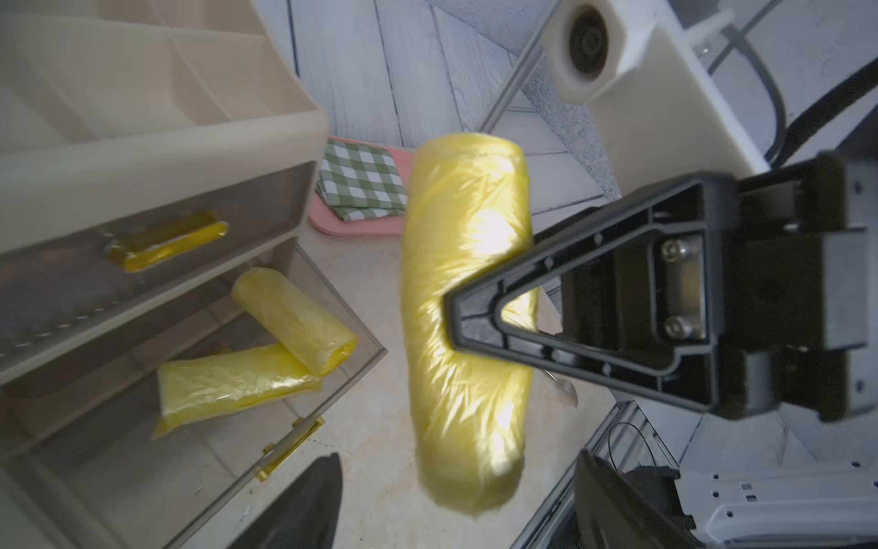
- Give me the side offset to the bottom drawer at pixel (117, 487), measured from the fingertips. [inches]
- I'd say 10.1in left.
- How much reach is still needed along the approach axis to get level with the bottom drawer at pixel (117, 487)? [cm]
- It's 8.5cm.
